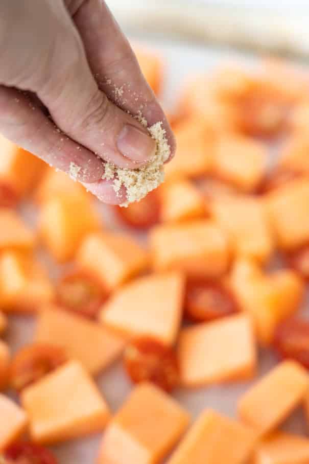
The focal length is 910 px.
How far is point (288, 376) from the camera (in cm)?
32.8
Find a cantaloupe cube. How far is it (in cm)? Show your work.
Location: (64, 406)
Edges: (28, 417), (100, 394)
Size in the image = √((100 - 28)² + (417 - 394)²) = 76 px
Real size ≈ 2.6 cm
Depth = focal length · real size / size in the image = 910 · 2.6 / 76 = 31.1 cm
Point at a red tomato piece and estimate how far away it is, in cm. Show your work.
Location: (34, 364)
Edges: (9, 379), (61, 348)
Size in the image = √((61 - 9)² + (379 - 348)²) = 61 px
Real size ≈ 2.2 cm
Depth = focal length · real size / size in the image = 910 · 2.2 / 61 = 32.8 cm
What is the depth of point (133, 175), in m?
0.268
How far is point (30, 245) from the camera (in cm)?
38.0
